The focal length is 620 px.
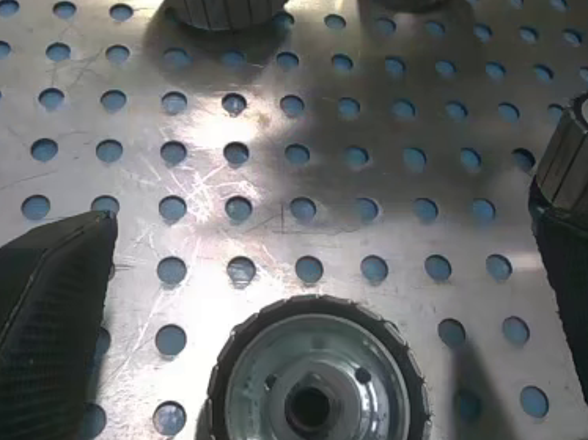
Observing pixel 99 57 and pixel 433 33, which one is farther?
pixel 433 33

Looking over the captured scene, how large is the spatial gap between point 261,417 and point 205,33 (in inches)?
4.08

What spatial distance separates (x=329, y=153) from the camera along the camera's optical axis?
15.0 centimetres

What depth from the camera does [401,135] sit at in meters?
0.156

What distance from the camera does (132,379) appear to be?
0.386 ft

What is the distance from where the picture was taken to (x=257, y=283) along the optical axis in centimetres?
13.1

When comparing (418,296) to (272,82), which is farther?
(272,82)

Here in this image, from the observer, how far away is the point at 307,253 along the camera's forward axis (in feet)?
0.449

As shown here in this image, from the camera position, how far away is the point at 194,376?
12.0 centimetres

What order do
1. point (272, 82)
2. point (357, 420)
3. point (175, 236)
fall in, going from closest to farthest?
point (357, 420) → point (175, 236) → point (272, 82)

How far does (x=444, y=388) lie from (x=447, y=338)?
11 mm

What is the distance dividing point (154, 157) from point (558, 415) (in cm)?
10.2

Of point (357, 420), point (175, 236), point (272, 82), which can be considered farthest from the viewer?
point (272, 82)

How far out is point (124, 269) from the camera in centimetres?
12.7

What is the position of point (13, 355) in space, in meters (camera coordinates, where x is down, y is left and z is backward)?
(0.014, 0.029, -0.064)

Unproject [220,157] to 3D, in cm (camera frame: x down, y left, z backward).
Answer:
(-1.5, 1.7, -14.4)

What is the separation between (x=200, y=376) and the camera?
0.394ft

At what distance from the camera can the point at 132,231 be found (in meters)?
0.131

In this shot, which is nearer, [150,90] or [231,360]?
[231,360]

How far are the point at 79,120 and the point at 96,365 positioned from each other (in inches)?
2.30

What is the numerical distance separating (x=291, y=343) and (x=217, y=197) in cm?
4.8

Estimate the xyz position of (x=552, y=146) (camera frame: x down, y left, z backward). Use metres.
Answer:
(-0.017, -0.061, -0.147)

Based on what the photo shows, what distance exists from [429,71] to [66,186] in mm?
100
